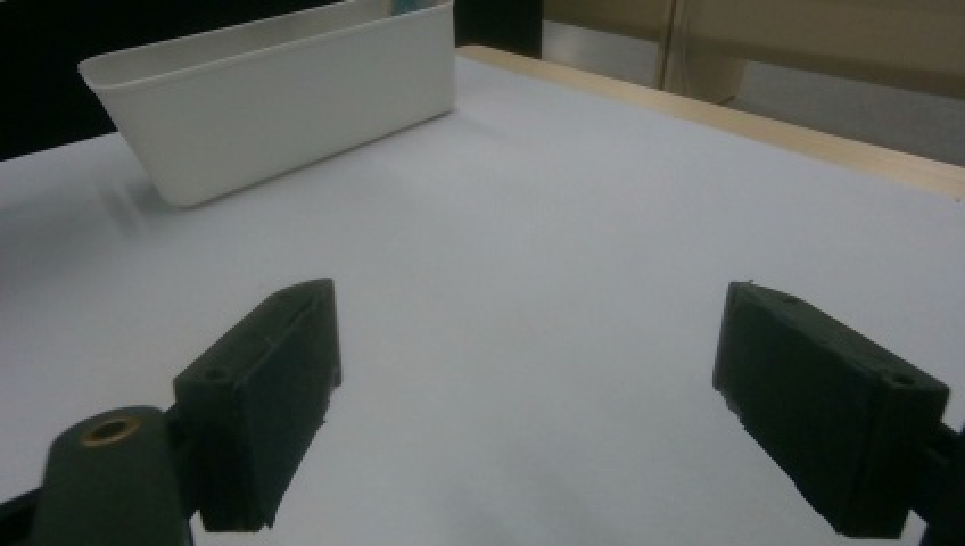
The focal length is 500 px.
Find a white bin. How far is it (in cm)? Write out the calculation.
Pixel: (240, 101)
Edges: (124, 134), (453, 62)
Size in pixels = sqrt((453 - 124)**2 + (134 - 62)**2) = 337 px
Real size ~ 25.7 cm
Distance from the camera = focal length * real size / size in pixels = 500 * 25.7 / 337 = 38.1 cm
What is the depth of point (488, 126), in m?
0.443
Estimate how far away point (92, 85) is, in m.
0.313
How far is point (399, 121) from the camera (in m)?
0.435
